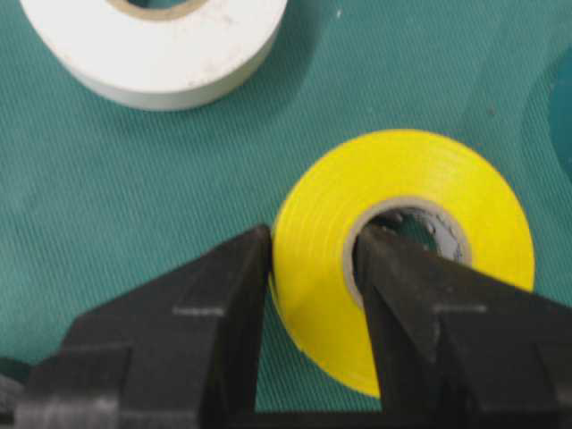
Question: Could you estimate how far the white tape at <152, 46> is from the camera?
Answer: The white tape at <152, 46> sits about 15.7 cm away.

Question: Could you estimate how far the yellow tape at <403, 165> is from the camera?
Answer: The yellow tape at <403, 165> sits about 15.9 cm away.

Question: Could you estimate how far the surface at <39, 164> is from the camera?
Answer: The surface at <39, 164> sits about 17.1 cm away.

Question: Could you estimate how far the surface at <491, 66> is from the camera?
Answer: The surface at <491, 66> sits about 18.9 cm away.

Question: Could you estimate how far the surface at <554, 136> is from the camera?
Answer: The surface at <554, 136> sits about 18.7 cm away.

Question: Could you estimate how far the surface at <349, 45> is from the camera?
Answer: The surface at <349, 45> sits about 18.4 cm away.

